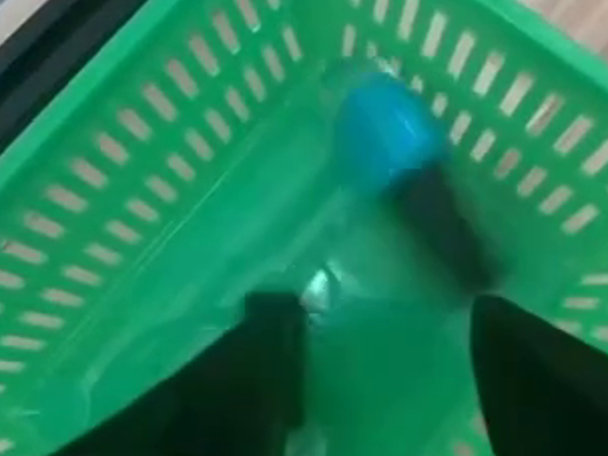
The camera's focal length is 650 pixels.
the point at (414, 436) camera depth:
16cm
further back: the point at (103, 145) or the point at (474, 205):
the point at (474, 205)
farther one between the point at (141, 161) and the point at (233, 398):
the point at (141, 161)
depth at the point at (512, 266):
16cm
